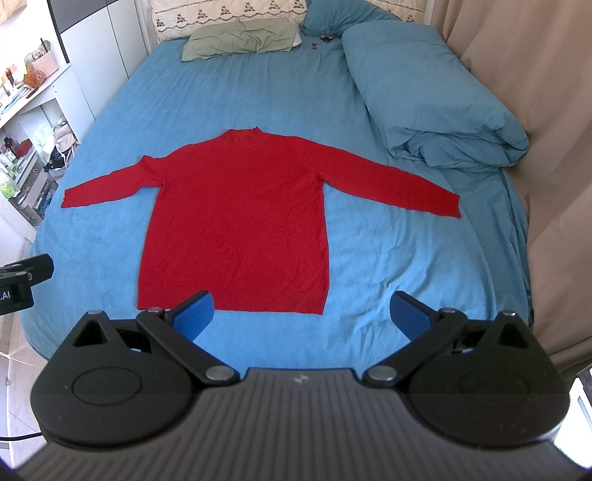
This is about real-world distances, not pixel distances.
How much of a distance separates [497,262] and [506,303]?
0.126m

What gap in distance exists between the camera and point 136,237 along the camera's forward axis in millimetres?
661

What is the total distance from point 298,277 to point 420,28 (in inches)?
55.50

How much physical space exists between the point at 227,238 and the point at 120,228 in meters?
0.343

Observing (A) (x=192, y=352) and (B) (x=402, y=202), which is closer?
(A) (x=192, y=352)

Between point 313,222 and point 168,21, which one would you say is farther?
point 168,21

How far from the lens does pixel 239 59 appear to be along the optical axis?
1231mm

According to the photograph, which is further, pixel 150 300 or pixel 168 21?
pixel 168 21

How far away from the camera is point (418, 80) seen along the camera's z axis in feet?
2.583

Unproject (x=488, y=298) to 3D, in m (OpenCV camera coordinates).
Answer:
(0.489, 0.158, 0.597)

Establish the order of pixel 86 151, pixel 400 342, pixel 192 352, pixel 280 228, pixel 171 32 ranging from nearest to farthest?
pixel 192 352
pixel 400 342
pixel 280 228
pixel 86 151
pixel 171 32

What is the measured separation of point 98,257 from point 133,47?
1637 mm

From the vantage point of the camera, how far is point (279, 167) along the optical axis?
2.632ft

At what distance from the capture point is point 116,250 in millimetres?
635

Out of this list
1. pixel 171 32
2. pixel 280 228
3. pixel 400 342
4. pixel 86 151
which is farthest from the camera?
pixel 171 32

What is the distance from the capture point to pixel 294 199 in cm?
73.7

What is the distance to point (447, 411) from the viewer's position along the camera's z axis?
0.043 m

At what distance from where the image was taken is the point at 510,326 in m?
0.069

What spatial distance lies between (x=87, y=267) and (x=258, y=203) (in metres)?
0.526

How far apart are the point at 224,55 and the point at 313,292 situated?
1.357 m

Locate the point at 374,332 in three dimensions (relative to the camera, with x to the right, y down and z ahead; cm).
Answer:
(15.4, 20.2, 55.7)

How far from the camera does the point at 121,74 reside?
126.6 cm

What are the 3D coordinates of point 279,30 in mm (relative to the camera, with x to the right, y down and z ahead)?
(-131, -1144, 1217)
